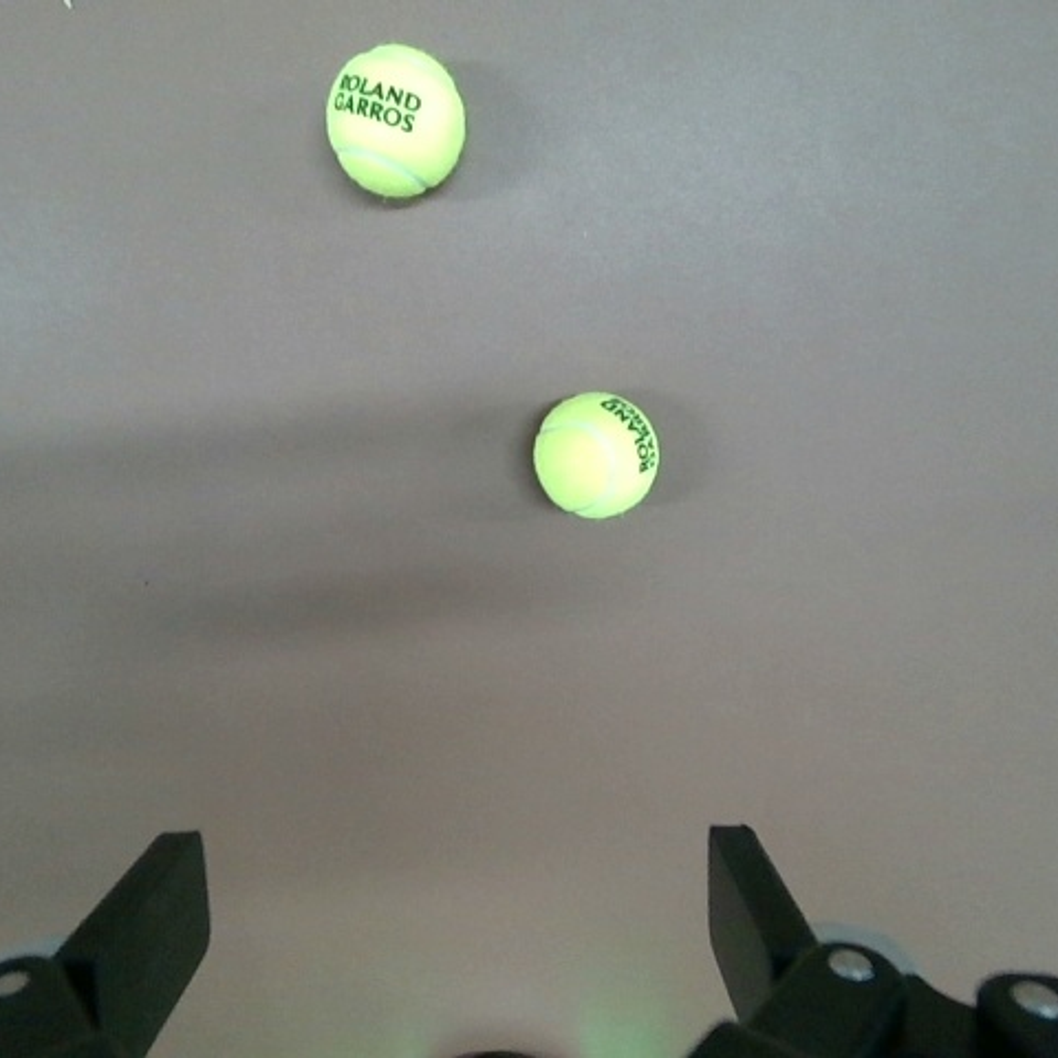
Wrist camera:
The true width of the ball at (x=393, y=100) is 6.4cm.
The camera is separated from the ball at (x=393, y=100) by 39.1cm.
